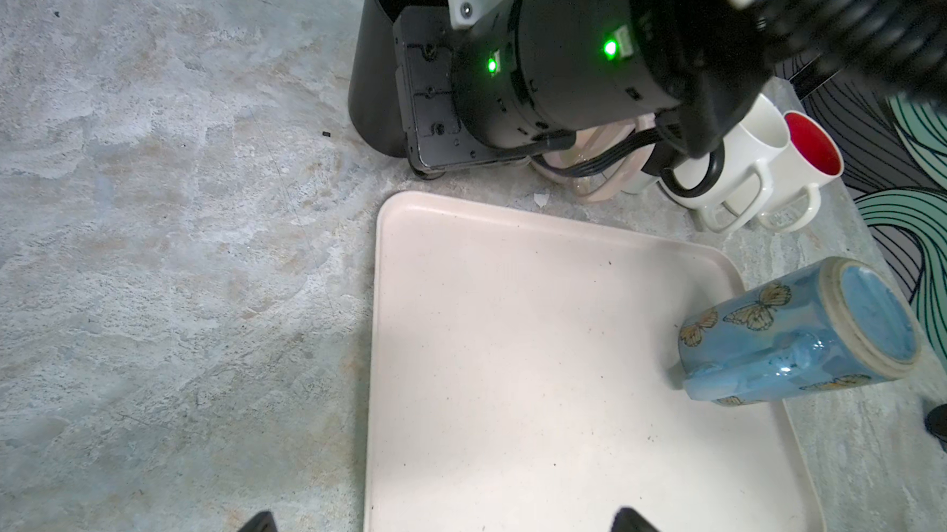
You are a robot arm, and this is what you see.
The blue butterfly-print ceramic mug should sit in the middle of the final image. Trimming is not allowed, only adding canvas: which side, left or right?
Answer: right
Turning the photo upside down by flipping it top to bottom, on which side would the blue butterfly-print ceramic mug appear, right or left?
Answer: right
